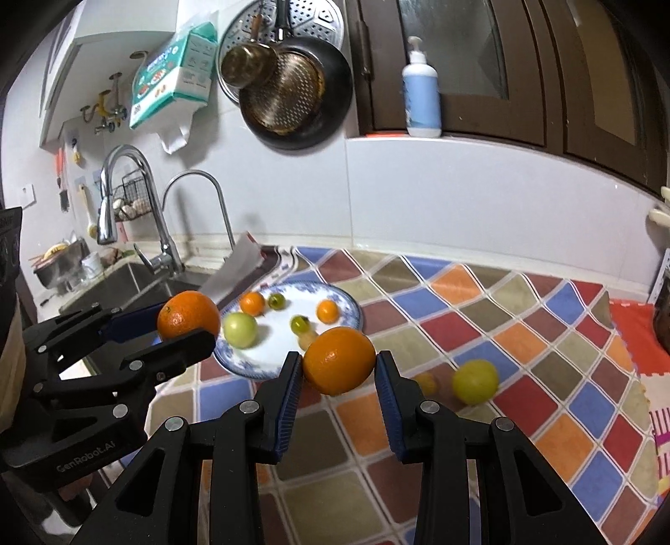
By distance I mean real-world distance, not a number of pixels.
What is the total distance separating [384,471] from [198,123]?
0.725 m

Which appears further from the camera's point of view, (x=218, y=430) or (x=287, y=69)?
(x=287, y=69)

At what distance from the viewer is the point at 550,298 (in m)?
0.338

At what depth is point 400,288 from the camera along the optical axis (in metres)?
0.434

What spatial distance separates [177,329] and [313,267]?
15.80 inches

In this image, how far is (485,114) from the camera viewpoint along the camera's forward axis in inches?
12.89

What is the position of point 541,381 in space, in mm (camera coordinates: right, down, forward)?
(249, 114, 230)

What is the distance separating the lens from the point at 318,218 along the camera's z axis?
49.6cm

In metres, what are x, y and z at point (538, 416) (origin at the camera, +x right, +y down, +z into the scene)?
(0.220, 0.140, 0.194)

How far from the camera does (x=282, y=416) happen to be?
0.076 metres

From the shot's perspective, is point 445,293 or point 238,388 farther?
point 445,293

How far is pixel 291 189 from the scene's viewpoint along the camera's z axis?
0.480m

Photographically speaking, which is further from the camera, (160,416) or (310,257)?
(310,257)

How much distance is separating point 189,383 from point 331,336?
27.4 cm

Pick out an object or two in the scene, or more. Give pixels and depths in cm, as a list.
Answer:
- checkered cloth (503, 327): 32.2 cm
- blue-and-white plate (277, 348): 33.1 cm
- small yellow fruit (427, 382): 24.3 cm
- pale green fruit (240, 329): 31.1 cm
- yellow-green fruit (475, 382): 21.3 cm

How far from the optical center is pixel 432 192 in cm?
38.9

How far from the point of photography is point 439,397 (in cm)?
24.7

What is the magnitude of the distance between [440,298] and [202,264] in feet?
1.920
